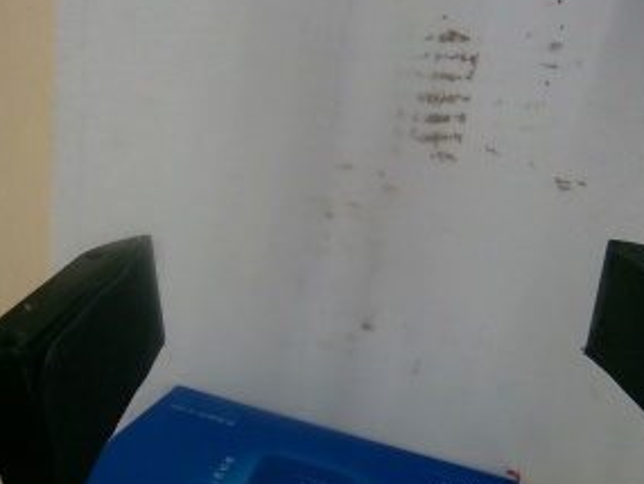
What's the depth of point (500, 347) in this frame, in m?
0.299 m
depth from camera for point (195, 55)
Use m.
0.310 m
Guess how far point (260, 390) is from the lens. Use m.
0.344 m
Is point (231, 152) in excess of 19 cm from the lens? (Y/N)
Y
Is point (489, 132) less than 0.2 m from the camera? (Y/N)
N
